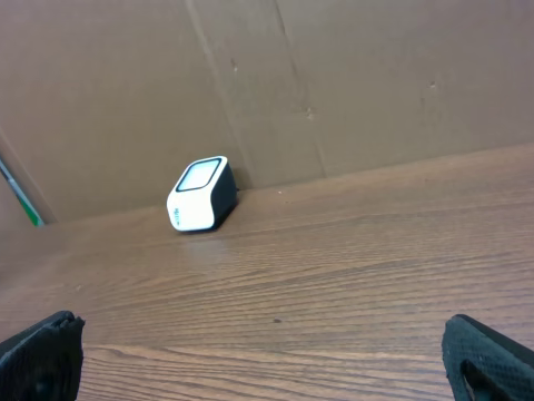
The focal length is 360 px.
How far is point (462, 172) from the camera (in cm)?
50.5
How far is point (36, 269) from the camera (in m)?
0.699
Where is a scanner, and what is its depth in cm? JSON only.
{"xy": [199, 194], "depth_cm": 58.2}
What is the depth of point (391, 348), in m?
0.294
